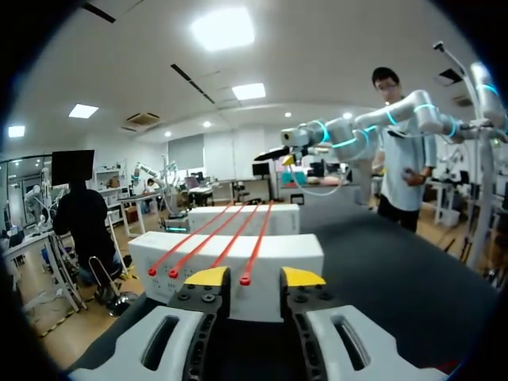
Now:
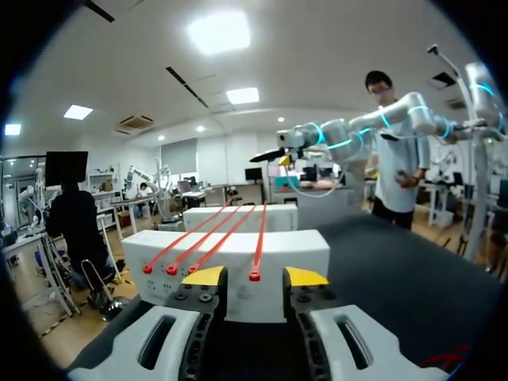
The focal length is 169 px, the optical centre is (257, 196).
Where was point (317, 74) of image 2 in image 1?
[323, 69]
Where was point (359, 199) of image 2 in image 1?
[366, 196]
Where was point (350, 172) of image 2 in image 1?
[356, 168]
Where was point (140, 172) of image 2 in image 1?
[146, 169]
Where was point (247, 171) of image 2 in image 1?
[254, 166]
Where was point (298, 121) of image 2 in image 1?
[304, 117]
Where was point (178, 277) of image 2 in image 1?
[182, 278]
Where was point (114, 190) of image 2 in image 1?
[121, 187]
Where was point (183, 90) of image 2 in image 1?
[189, 86]
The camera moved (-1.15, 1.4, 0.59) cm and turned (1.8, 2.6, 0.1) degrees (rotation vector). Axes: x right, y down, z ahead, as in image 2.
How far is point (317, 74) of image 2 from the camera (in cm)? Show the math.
In image 1: (323, 69)
Lens distortion: too large to triangulate
Depth ≈ 217.3 cm
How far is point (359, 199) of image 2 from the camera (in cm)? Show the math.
In image 1: (366, 196)
Lens distortion: too large to triangulate
Depth ≈ 244.3 cm
